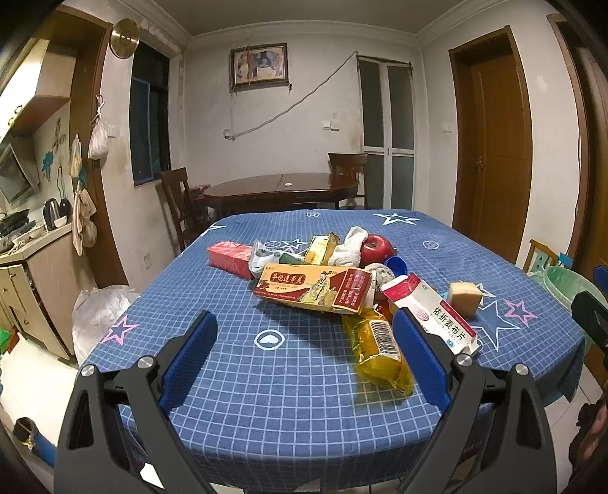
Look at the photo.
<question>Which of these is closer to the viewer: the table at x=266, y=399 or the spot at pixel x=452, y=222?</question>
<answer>Looks like the table at x=266, y=399.</answer>
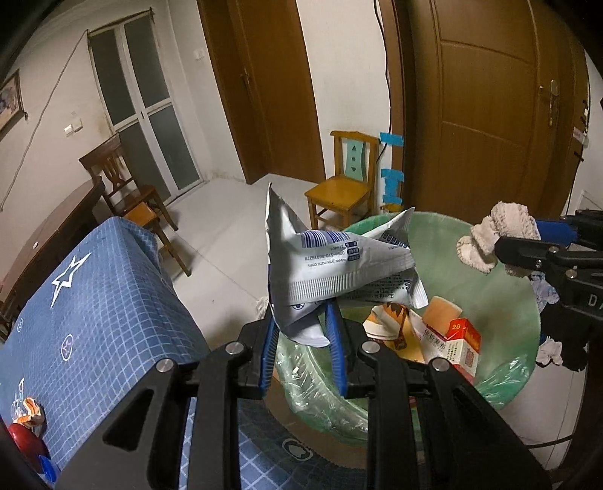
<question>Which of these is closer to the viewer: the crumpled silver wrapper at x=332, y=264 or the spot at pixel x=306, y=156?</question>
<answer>Looks like the crumpled silver wrapper at x=332, y=264.</answer>
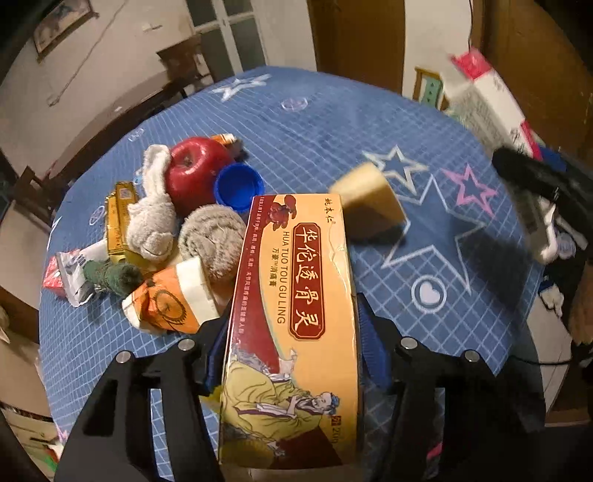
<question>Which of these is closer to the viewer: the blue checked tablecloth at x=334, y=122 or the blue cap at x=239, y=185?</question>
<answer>Looks like the blue cap.</answer>
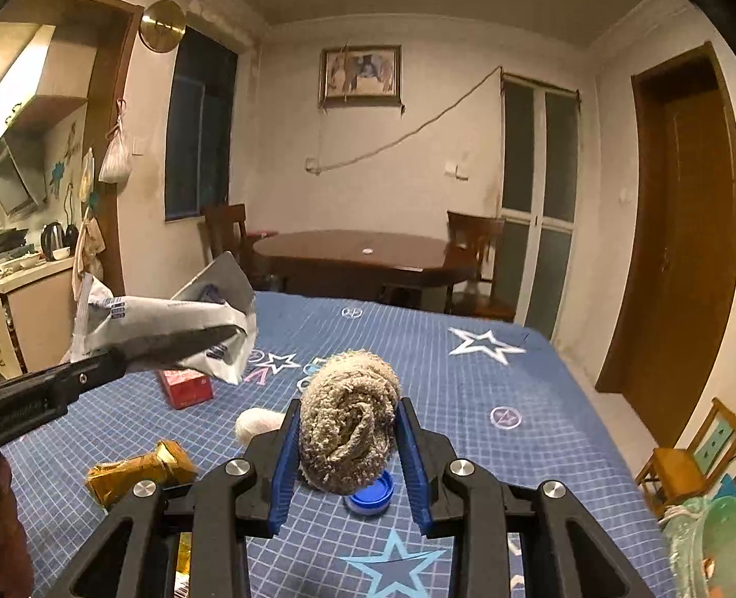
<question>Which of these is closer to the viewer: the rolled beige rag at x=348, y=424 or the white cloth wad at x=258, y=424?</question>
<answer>Looks like the rolled beige rag.</answer>
